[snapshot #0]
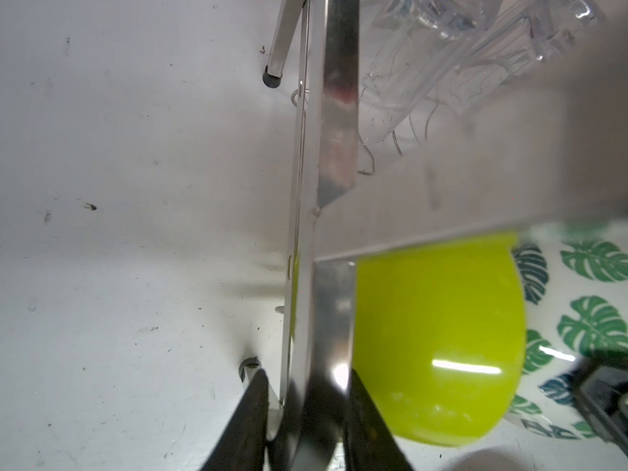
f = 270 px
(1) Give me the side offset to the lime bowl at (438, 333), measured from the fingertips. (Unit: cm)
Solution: 5 centimeters to the right.
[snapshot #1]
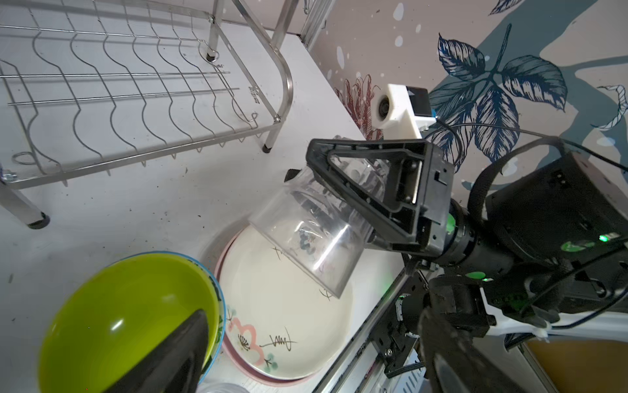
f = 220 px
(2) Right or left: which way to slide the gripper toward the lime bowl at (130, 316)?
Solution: Left.
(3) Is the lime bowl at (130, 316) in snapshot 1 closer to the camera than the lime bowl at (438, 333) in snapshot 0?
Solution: No.
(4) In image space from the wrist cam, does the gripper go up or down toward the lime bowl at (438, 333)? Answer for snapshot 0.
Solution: Up.
